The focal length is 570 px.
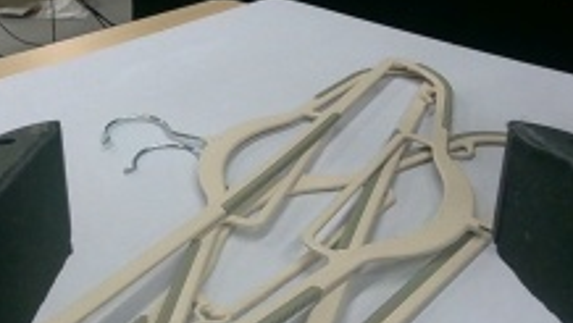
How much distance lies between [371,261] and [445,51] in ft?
1.12

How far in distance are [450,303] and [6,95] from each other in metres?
0.37

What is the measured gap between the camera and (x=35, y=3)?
174.7 cm

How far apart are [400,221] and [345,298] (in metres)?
0.08

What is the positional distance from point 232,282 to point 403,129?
0.678 ft

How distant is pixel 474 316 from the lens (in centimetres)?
29.9

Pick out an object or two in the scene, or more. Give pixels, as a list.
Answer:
- hangers (311,232)

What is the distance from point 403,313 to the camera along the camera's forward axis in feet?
0.97

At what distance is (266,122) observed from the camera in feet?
1.46

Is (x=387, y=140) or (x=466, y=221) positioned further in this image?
(x=387, y=140)

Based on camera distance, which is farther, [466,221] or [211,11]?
[211,11]

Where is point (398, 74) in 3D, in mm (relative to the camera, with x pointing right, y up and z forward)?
(104, 83, 543)

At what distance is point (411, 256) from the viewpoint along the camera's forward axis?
1.081ft

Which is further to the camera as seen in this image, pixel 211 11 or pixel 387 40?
pixel 211 11

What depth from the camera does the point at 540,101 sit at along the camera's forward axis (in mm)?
508

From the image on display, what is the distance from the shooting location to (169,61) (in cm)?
53.7

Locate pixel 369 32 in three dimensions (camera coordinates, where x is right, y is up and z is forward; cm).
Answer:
(9.2, 14.5, 64.0)

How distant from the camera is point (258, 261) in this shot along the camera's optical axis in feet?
1.04
